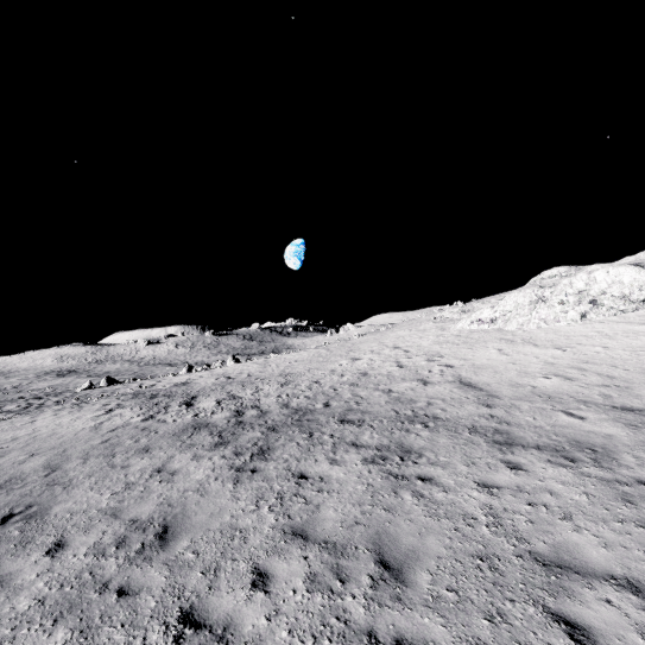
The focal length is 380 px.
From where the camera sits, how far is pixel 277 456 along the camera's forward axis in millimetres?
10502

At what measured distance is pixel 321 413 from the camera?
1425cm

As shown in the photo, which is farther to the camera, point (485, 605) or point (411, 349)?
point (411, 349)

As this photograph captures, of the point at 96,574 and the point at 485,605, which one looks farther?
the point at 96,574

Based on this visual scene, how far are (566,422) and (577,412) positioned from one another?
0.83m

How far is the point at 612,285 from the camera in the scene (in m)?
19.1

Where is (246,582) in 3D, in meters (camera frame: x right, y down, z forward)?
(-1.13, 3.89, 5.82)

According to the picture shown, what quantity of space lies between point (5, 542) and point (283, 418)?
8247 mm

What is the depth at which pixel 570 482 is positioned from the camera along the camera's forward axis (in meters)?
7.61

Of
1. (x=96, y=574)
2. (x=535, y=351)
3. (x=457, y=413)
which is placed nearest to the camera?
(x=96, y=574)

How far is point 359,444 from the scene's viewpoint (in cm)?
1075

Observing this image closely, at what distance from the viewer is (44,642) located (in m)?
5.02

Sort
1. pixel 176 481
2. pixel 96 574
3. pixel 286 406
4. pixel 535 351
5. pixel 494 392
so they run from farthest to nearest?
pixel 535 351 → pixel 286 406 → pixel 494 392 → pixel 176 481 → pixel 96 574

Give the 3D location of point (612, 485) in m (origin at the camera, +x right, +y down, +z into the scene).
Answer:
(5.53, 3.11, 7.34)

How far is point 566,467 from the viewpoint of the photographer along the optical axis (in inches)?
321

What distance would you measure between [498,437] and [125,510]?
29.7 feet

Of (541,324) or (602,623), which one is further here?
(541,324)

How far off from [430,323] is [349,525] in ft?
87.8

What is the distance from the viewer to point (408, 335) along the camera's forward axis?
99.7ft

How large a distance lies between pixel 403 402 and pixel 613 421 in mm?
6304

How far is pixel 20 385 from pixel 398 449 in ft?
265

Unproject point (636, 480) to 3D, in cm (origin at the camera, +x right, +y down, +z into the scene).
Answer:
(603, 305, 740)

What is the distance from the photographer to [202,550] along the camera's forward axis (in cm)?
668
